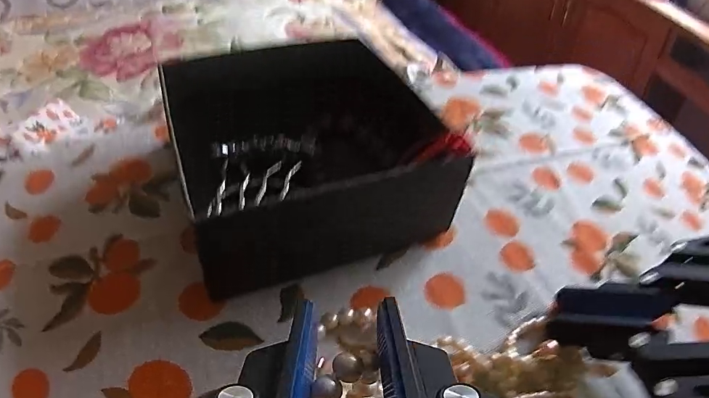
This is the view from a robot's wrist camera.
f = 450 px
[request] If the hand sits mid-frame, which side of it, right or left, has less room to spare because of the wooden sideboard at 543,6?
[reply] Right.
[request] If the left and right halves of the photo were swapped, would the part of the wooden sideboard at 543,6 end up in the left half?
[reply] Yes.
